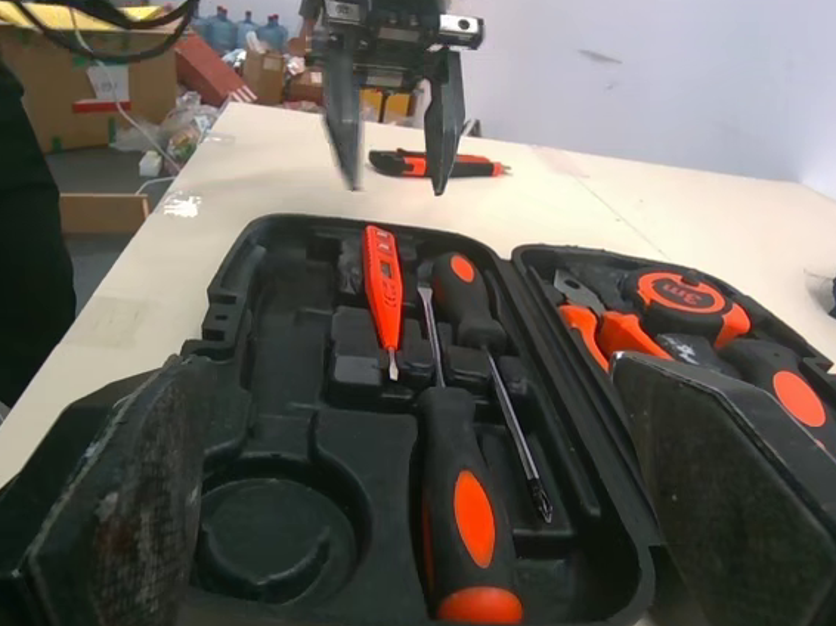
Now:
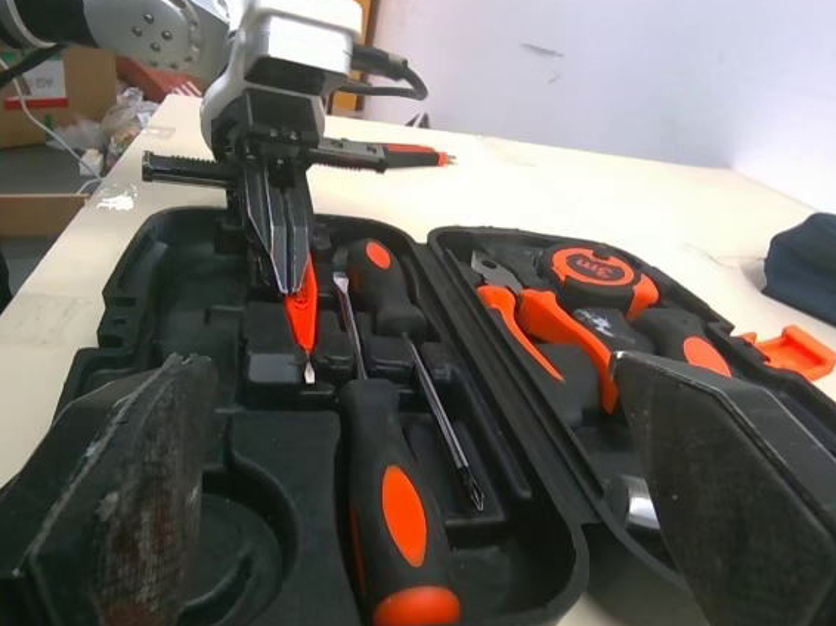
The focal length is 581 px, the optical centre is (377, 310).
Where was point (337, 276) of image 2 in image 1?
[421, 287]
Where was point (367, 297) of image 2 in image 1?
[449, 309]
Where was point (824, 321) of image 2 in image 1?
out of view
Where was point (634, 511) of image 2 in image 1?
hidden
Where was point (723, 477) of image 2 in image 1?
on the gripper
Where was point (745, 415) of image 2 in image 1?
on the gripper
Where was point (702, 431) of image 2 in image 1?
on the gripper
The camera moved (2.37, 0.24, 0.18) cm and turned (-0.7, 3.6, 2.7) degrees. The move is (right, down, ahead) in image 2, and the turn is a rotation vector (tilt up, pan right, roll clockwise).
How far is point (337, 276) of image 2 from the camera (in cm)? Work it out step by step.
Match in image 1: (421, 287)
Lens distortion: small
Corrected for the turn = (421, 287) rotated by (0.7, -3.6, -2.7) degrees = (383, 279)
Shift in x = 383 - 337 = 46 px
Pixels from centre = 383 - 377 = 6 px
Depth = (focal length · move right - pixels from centre · move ahead) / shift = (581 · 2.37 - 6 · 0.18) / 46 = (1376.97 - 1.08) / 46 = 1375.89 / 46 = 29.9 cm
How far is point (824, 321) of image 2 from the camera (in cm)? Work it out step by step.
Match in image 1: out of view, so can't triangulate
Depth by eye ≈ 39.7 cm
